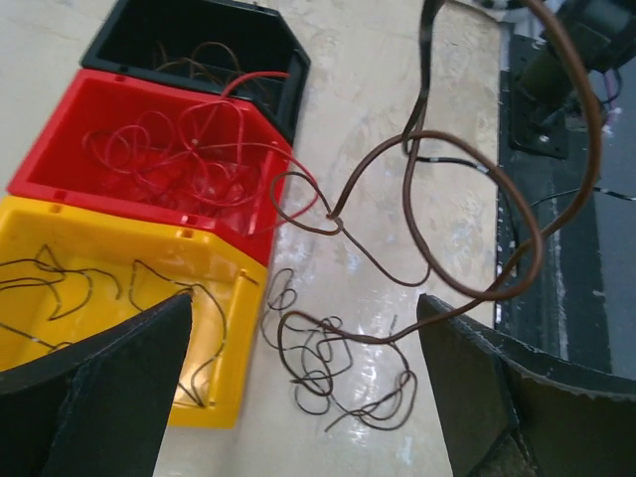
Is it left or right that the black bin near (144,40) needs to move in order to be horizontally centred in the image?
right

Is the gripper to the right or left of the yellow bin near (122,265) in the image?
right

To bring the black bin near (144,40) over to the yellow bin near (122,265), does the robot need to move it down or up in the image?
down

